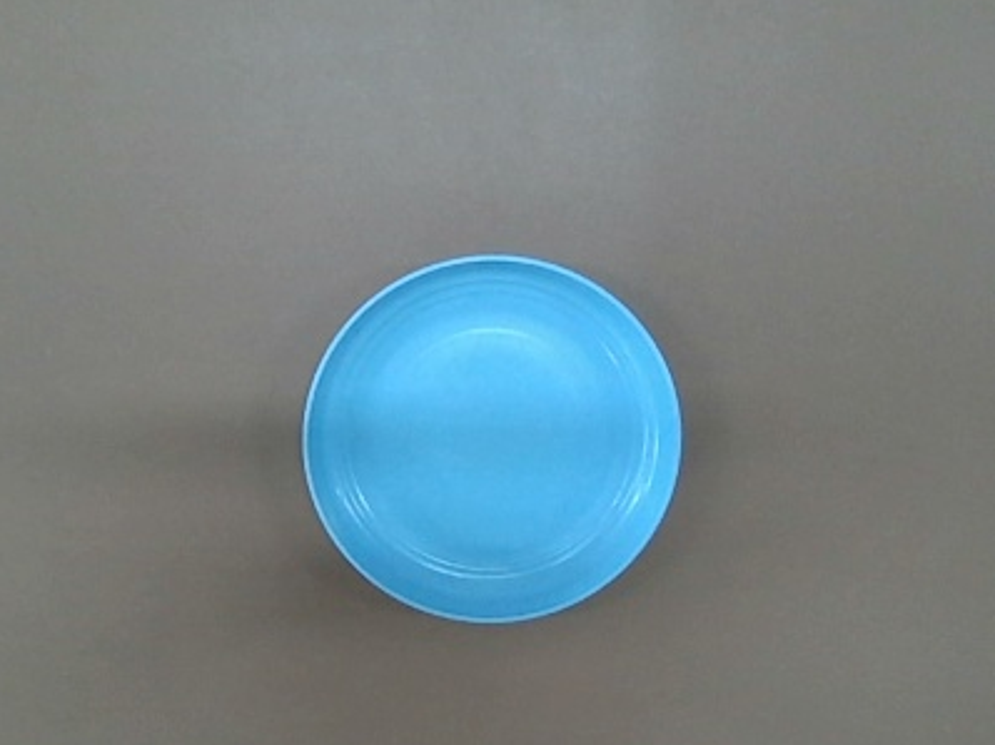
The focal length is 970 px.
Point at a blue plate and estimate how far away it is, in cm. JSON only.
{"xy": [495, 407], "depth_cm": 51.8}
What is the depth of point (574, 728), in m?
0.562
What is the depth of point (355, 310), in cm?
51.5
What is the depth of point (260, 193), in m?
0.504
